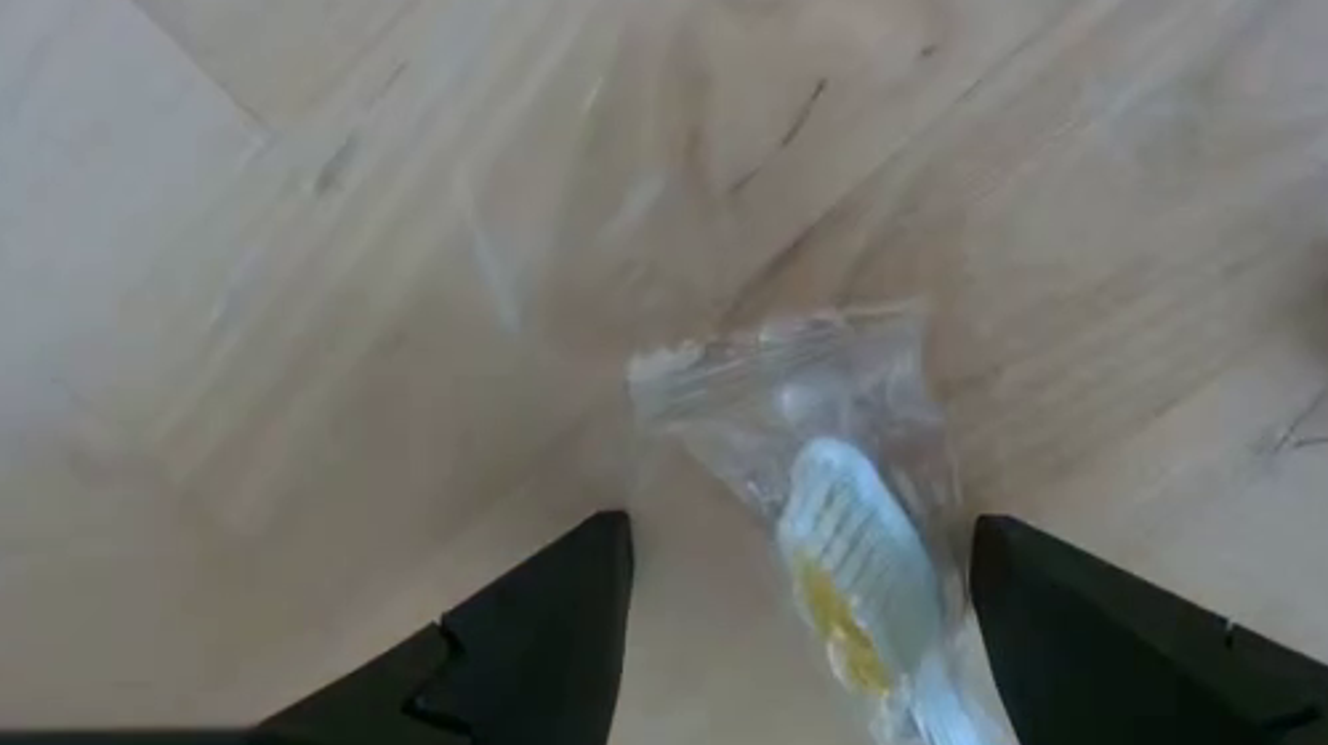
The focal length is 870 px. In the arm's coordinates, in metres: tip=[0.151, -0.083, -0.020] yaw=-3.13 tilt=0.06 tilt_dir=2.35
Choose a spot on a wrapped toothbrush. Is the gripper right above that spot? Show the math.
Wrapped toothbrush: pixel (847, 573)
Spot straight below the gripper: (794, 544)
Offset right in the picture: about 0.005 m
Offset up in the picture: about 0.001 m
Picture right, in the arm's axes = (cos(yaw), sin(yaw)) = (cos(-3.13), sin(-3.13)) = (-1.000, -0.012)
Picture up, in the arm's axes = (-sin(yaw), cos(yaw)) = (0.012, -1.000)
Move = offset right * picture right + offset up * picture up = 0.005 * (-1.000, -0.012) + 0.001 * (0.012, -1.000) = (-0.005, -0.001) m
New position = tip + move = (0.151, -0.083) + (-0.005, -0.001) = (0.146, -0.084) m
Length of the move = sqrt((-0.005)^2 + (-0.001)^2) = 0.005 m
Lined up (within 0.02 m)? 0.005 < 0.02, so yes
